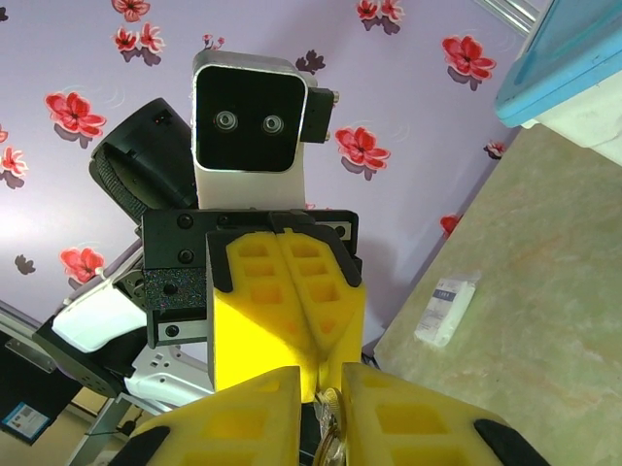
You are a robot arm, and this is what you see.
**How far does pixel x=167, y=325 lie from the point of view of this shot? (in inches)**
~6.7 inches

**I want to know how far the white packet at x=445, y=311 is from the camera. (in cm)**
~52.2 centimetres

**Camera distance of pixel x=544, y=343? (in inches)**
~14.5 inches

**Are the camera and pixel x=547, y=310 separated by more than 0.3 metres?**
yes

